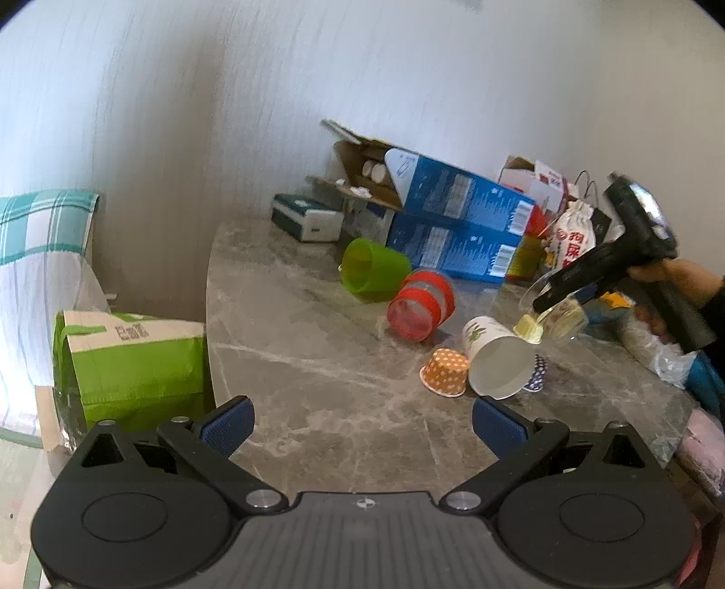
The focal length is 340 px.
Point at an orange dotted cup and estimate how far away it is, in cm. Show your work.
Location: (447, 372)
Opposite edges: (440, 395), (446, 348)
Apparent size = √((446 − 440)² + (395 − 348)²) = 47 px
Physical size ≈ 4.6 cm
Distance = focal length × physical size ÷ apparent size = 340 × 4.6 ÷ 47 = 33.3 cm
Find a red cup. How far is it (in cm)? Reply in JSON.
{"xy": [422, 311], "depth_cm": 35.9}
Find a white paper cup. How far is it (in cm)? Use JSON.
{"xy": [496, 358], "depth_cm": 30.5}
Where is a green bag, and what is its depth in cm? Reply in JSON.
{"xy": [132, 363], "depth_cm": 32.3}
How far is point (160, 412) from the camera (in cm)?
32.6
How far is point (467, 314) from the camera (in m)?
0.498
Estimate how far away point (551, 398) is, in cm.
34.8
